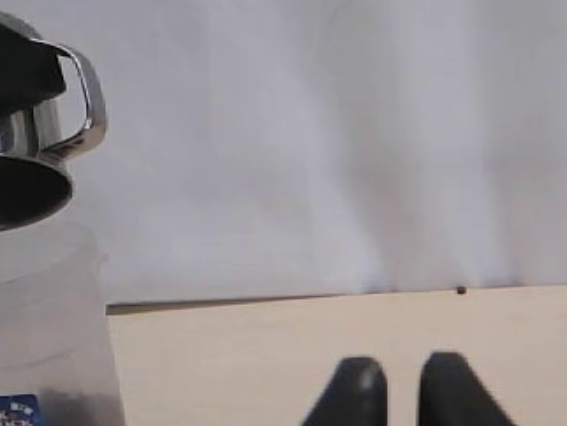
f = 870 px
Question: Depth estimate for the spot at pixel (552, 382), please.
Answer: Roughly 0.562 m

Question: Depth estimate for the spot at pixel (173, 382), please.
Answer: Roughly 0.624 m

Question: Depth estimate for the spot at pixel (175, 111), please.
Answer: Roughly 0.684 m

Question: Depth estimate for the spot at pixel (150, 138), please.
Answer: Roughly 0.696 m

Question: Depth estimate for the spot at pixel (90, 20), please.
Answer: Roughly 0.664 m

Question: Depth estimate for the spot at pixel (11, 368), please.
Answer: Roughly 0.397 m

